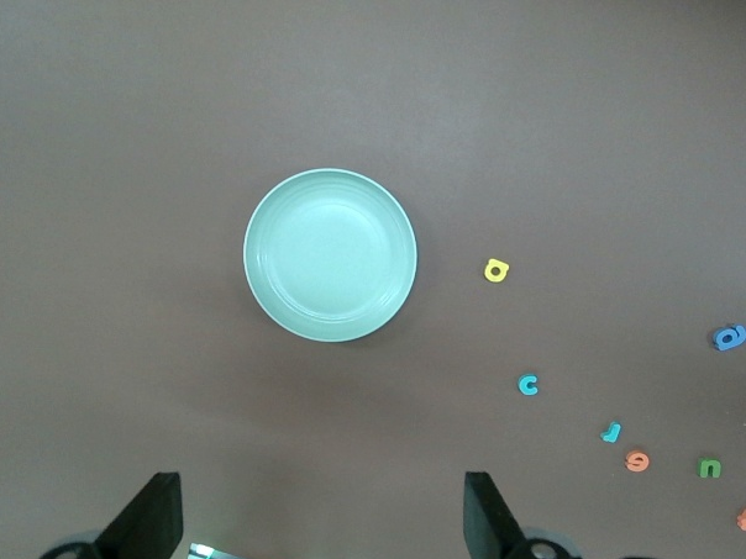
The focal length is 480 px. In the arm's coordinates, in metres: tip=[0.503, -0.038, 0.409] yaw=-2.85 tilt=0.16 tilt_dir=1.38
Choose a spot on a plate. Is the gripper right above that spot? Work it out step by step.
Plate: at (330, 243)
Going straight down, the gripper lands at: (371, 274)
Error right in the picture: about -0.047 m
Error up in the picture: about 0.037 m
Picture right, in the arm's axes = (cos(yaw), sin(yaw)) = (cos(-2.85), sin(-2.85)) = (-0.958, -0.287)
Picture up, in the arm's axes = (-sin(yaw), cos(yaw)) = (0.287, -0.958)
Move = error right * picture right + error up * picture up = -0.047 * (-0.958, -0.287) + 0.037 * (0.287, -0.958) = (0.056, -0.022) m
Goal = tip + move = (0.503, -0.038) + (0.056, -0.022) = (0.559, -0.060) m
Length of the move = sqrt(0.056^2 + (-0.022)^2) = 0.060 m
Lined up (within 0.02 m)? 0.060 >= 0.02, so no
